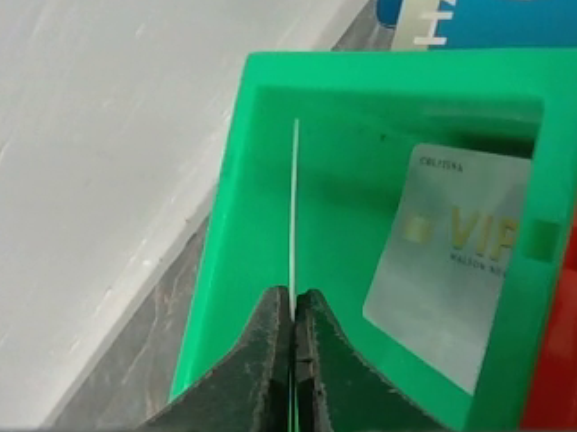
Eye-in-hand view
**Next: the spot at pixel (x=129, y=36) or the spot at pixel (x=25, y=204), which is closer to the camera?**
The spot at pixel (x=129, y=36) is in front.

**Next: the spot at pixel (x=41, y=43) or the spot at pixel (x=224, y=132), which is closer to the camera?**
The spot at pixel (x=41, y=43) is in front.

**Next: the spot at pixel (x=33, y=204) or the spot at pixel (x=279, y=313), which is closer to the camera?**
The spot at pixel (x=279, y=313) is in front.

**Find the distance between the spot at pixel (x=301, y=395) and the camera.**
It's roughly 94 mm from the lens.

